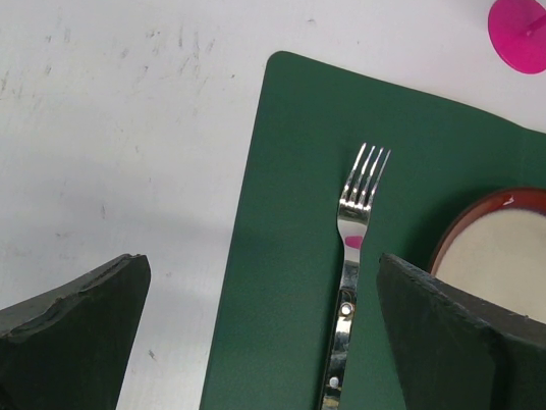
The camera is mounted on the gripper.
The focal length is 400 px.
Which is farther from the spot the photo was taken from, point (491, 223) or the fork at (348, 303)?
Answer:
Point (491, 223).
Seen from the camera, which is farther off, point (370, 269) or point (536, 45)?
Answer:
Point (536, 45).
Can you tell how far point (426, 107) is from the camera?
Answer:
31.6 centimetres.
